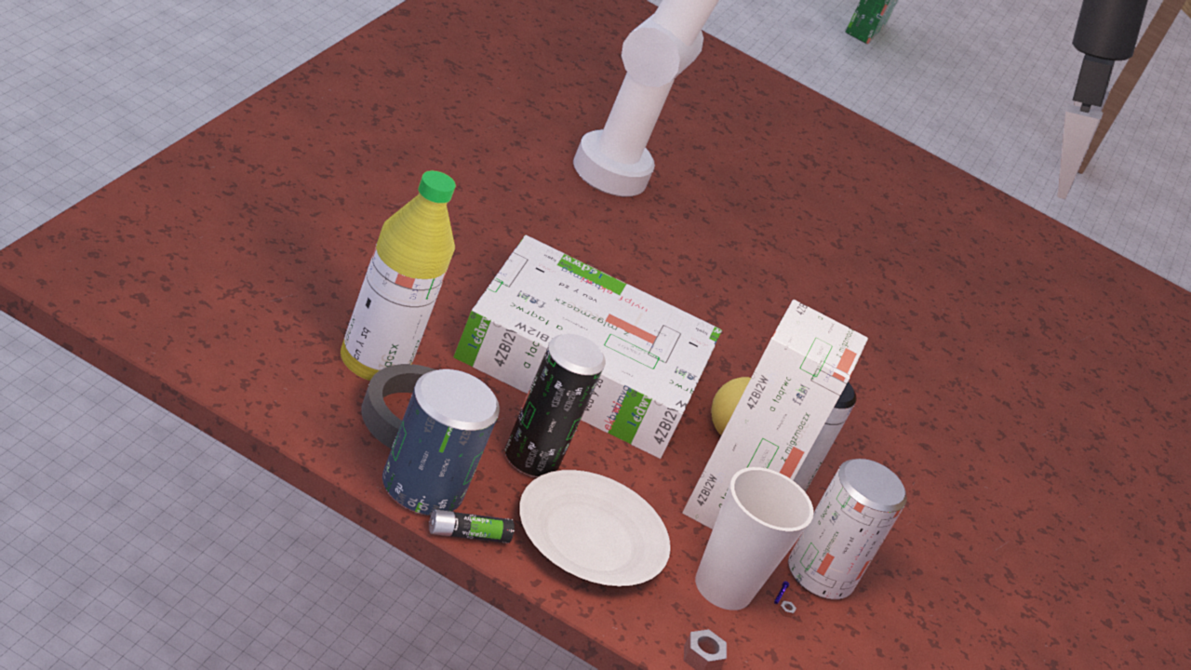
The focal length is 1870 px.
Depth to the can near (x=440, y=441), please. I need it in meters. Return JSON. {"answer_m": 1.55}
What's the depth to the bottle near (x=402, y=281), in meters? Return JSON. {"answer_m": 1.66}
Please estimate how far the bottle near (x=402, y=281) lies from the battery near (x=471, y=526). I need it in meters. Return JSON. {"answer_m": 0.23}
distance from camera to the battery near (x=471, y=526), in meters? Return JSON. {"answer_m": 1.59}
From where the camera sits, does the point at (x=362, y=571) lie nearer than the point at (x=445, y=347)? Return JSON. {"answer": false}
